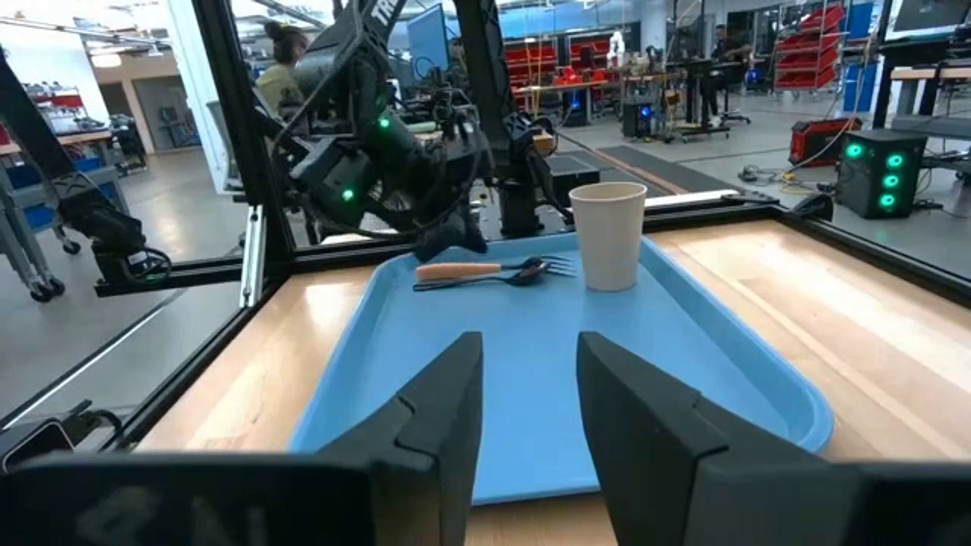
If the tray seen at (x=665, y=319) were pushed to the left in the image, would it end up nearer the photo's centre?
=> Yes
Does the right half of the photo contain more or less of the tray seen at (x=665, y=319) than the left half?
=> More
